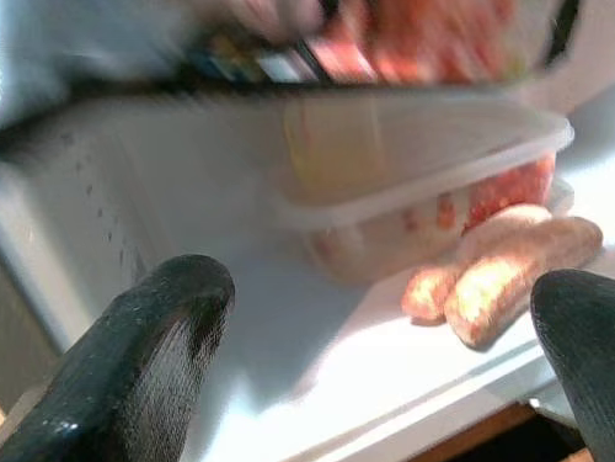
The distance from the camera to the point at (439, 339) is 0.24 metres.
Judging by eye, the point at (407, 195) is 0.26 metres from the camera.
Relative to the camera, the point at (394, 214) sits at a depth of 0.27 metres.
